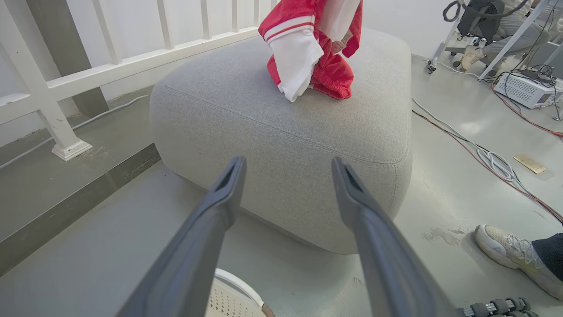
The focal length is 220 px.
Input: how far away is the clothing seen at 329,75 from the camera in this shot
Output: Roughly 37.3 centimetres.
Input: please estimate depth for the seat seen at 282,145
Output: Roughly 34.6 centimetres.
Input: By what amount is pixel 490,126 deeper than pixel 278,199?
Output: Roughly 86.3 centimetres.
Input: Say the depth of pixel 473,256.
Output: Roughly 58.3 centimetres.
